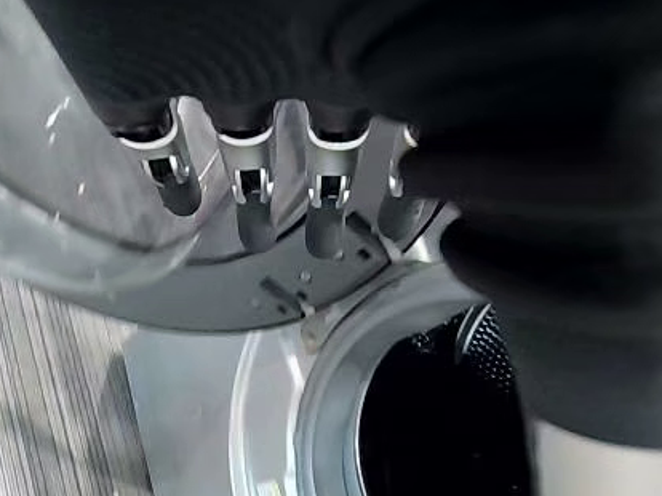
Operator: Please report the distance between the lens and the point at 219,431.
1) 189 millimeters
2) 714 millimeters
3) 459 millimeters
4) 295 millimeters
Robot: 3) 459 millimeters
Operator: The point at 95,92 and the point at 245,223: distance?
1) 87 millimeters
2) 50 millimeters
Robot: 1) 87 millimeters
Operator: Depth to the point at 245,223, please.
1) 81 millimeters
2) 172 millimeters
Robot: 2) 172 millimeters
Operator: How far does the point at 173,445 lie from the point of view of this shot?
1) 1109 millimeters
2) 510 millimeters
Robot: 2) 510 millimeters
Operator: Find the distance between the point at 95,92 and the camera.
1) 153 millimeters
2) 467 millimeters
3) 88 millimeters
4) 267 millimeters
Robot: 3) 88 millimeters
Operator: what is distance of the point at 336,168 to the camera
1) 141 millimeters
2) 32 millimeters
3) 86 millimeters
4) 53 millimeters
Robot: 1) 141 millimeters
